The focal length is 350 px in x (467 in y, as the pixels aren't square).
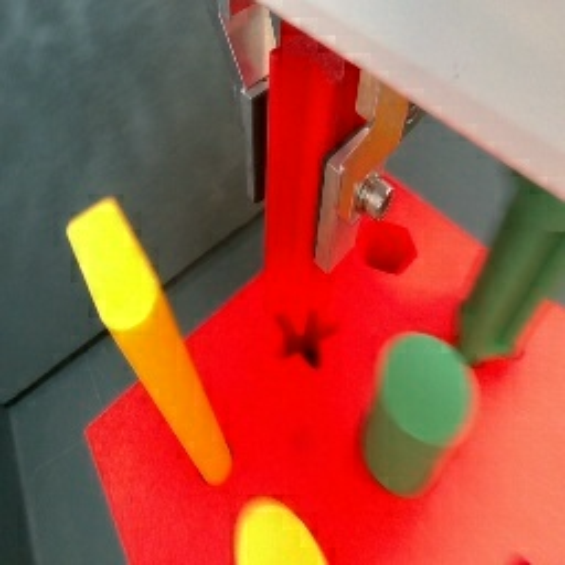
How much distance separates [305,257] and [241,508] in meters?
0.090

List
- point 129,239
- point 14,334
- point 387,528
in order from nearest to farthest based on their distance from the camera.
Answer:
1. point 129,239
2. point 387,528
3. point 14,334

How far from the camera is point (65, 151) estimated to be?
246mm

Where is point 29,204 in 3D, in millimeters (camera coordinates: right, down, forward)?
(-172, -42, 239)

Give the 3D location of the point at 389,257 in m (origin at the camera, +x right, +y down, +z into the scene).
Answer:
(0.080, -0.015, 0.243)

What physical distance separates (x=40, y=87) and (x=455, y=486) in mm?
310

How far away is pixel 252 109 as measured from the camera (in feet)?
0.418

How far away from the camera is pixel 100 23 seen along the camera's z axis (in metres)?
0.252

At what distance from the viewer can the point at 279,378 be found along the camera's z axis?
0.184m

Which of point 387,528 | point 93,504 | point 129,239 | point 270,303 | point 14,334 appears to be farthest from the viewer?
point 14,334

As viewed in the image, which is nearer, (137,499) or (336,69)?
(336,69)

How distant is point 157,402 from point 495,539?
0.464 feet

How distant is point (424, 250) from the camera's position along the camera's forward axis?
21.6 centimetres

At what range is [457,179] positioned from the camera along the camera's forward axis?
31.8 centimetres

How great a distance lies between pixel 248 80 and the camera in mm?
124

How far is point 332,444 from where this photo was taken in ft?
0.543

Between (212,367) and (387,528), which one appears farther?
(212,367)

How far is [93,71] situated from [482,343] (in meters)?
0.285

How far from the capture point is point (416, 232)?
223 millimetres

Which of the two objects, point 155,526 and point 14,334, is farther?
point 14,334

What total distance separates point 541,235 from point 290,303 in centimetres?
10.6

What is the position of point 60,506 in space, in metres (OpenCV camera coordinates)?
(-0.131, 0.101, 0.209)

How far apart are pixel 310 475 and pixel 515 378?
0.361ft
